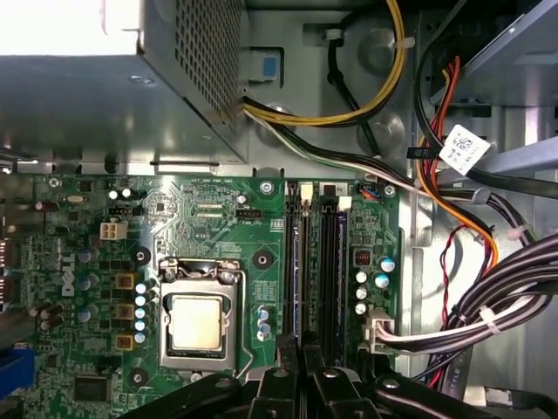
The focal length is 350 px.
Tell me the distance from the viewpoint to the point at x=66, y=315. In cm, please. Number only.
21.2
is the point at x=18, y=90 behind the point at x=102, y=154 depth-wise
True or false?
false
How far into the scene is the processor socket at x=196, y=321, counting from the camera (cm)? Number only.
20.2
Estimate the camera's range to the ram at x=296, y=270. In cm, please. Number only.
19.9
